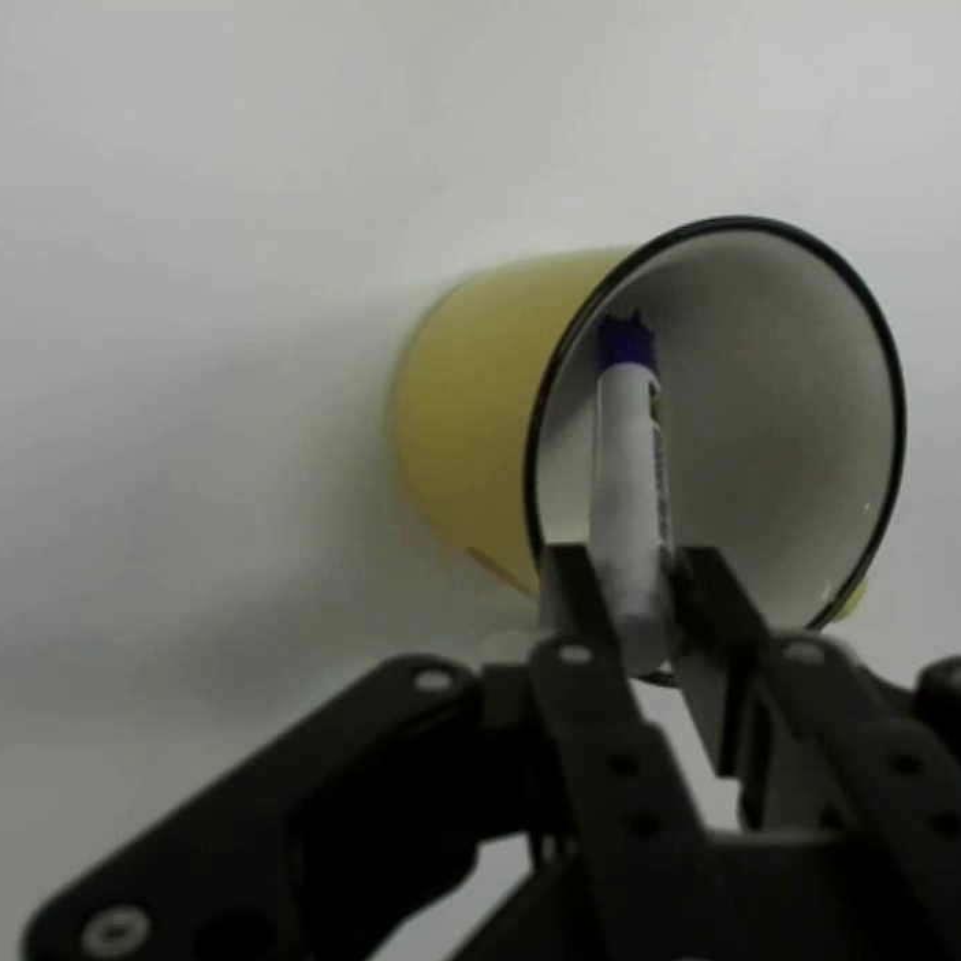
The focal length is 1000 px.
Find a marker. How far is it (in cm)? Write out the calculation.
Position in the image: (628, 465)
Edge pixels: (588, 500), (666, 494)
Apparent span = √((666 − 588)² + (500 − 494)²) = 78 px
True span ≈ 1.4 cm
Distance = focal length × true span / apparent span = 1000 × 1.4 / 78 = 17.9 cm
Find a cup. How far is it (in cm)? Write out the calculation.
Position in the image: (473, 397)
Edge pixels: (398, 372), (903, 441)
Apparent span = √((903 − 398)² + (441 − 372)²) = 510 px
True span ≈ 12.0 cm
Distance = focal length × true span / apparent span = 1000 × 12.0 / 510 = 23.5 cm
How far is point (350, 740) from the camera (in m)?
0.108
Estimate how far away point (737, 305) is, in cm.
23.4
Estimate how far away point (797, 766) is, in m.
0.108
